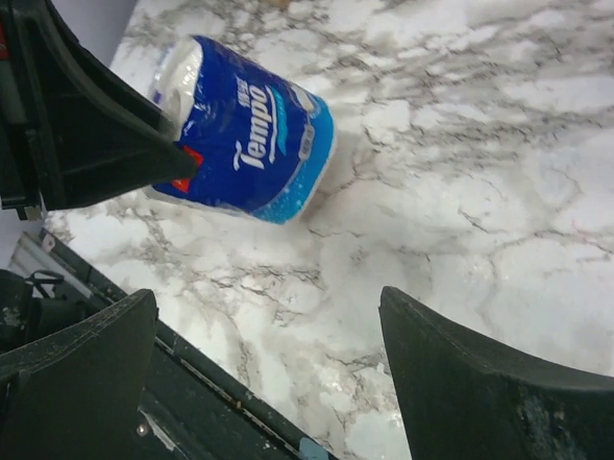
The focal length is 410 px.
How far off is the marble at (464, 195) from whoever took this picture?
A: 1373 millimeters
B: 628 millimeters
C: 287 millimeters
Answer:
C: 287 millimeters
Lateral offset, tool tip to the marble at (464, 195)?
A: right by 135 millimeters
B: left by 135 millimeters
Answer:
A: right by 135 millimeters
